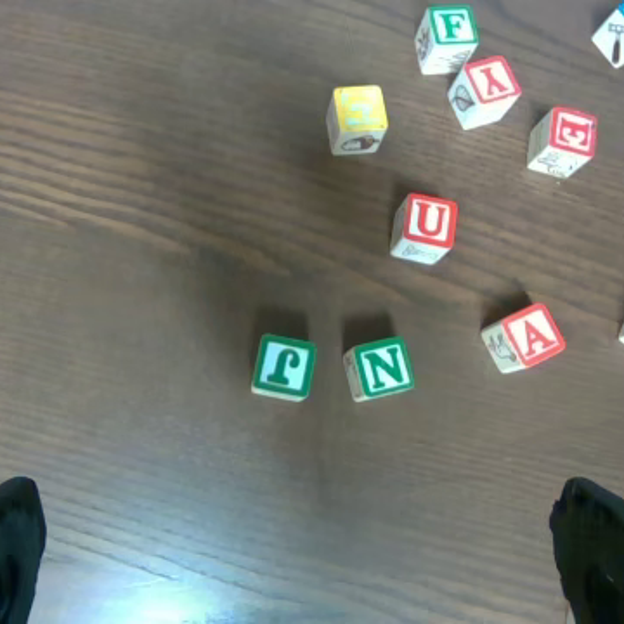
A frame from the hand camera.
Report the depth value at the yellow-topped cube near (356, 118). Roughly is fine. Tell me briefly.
From the lens, the yellow-topped cube near (356, 118) is about 14 in away.
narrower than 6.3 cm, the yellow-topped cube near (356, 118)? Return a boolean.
true
